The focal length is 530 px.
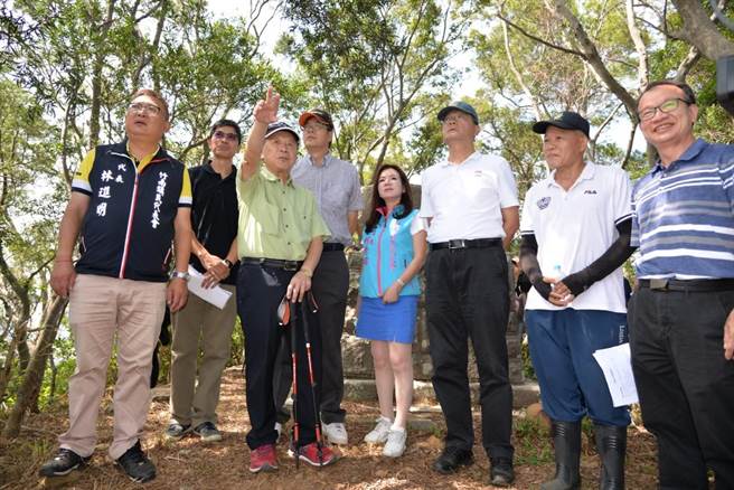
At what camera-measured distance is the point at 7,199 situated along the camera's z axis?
352 inches

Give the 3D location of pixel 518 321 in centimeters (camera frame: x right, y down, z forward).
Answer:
(170, 86, 595)

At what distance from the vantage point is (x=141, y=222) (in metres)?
3.39

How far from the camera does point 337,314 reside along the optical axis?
401cm

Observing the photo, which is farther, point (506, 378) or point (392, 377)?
point (392, 377)

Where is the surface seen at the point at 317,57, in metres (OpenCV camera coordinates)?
(-1.07, -4.03, 11.43)

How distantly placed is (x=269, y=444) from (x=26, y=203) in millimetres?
8550

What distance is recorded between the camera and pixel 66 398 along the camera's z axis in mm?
5410

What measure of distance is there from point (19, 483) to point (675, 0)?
6627 mm

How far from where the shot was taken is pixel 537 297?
130 inches

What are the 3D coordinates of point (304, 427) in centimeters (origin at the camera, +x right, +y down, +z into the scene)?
(-40, 119, 346)

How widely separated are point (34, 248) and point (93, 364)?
23.9 feet

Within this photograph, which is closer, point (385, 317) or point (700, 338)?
point (700, 338)

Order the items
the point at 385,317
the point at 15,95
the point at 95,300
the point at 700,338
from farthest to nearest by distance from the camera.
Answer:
the point at 15,95 → the point at 385,317 → the point at 95,300 → the point at 700,338

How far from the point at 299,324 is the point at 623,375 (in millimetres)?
1953

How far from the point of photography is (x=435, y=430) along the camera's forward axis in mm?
4297

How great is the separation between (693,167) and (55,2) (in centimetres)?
755

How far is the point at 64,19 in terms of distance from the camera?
5770mm

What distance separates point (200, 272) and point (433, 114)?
13.9 m

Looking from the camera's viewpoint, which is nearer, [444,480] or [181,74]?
[444,480]

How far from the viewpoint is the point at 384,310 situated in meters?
3.95

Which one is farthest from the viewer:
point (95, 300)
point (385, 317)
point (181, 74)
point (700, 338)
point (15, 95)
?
point (15, 95)

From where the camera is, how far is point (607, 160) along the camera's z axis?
17.6m
